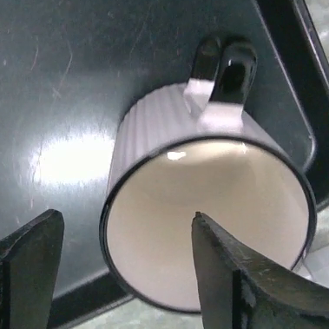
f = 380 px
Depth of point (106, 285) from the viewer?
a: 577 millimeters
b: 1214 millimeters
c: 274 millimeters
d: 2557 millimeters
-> c: 274 millimeters
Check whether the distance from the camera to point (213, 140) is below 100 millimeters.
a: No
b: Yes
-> a: No
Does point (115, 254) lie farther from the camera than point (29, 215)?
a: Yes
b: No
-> b: No
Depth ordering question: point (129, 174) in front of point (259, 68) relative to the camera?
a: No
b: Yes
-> b: Yes
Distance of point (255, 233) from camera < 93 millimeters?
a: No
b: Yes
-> a: No
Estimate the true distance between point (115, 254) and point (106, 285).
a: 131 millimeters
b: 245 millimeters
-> a: 131 millimeters
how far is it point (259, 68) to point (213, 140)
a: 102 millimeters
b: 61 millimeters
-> a: 102 millimeters
